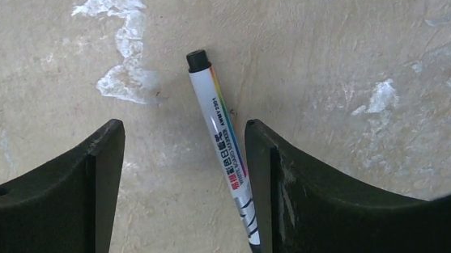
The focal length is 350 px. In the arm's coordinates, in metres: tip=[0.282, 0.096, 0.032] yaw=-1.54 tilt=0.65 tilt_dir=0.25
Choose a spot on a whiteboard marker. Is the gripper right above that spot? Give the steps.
Whiteboard marker: pixel (219, 133)
Where the gripper would land: (192, 135)
Offset right in the image ≈ 0.013 m
Offset up in the image ≈ 0.004 m
Image right, in the arm's axes = (cos(yaw), sin(yaw)) = (cos(-1.54), sin(-1.54)) = (0.031, -1.000)
Image up, in the arm's axes = (-sin(yaw), cos(yaw)) = (1.000, 0.031)
Move = offset right × image right + offset up × image up = 0.013 × (0.031, -1.000) + 0.004 × (1.000, 0.031) = (0.004, -0.013) m
Target = tip + move = (0.282, 0.096) + (0.004, -0.013) = (0.286, 0.083) m
Distance to move = √(0.004² + (-0.013)²) = 0.014 m
Lined up (within 0.02 m)? 0.014 < 0.02, so yes
